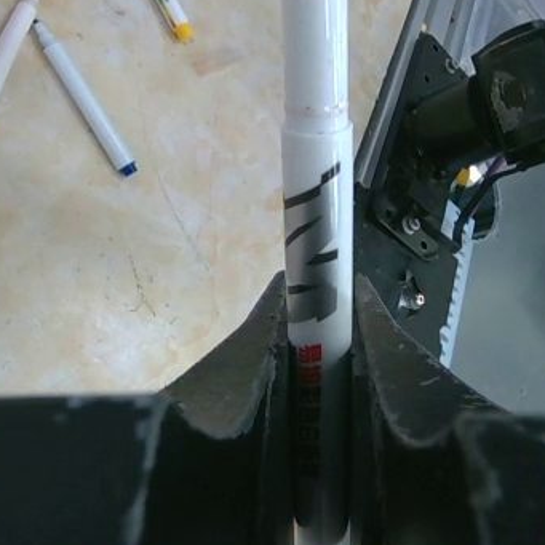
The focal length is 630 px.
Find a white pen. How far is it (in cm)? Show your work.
Location: (90, 106)
Edges: (35, 20), (130, 173)
Size in the image = sqrt((130 - 35)^2 + (173 - 20)^2) = 180 px
Physical size ≈ 8.5 cm
Distance = focal length * physical size / size in the image = 630 * 8.5 / 180 = 29.8 cm
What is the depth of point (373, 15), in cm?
50.1
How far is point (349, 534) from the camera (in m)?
0.110
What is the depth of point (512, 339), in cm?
51.7
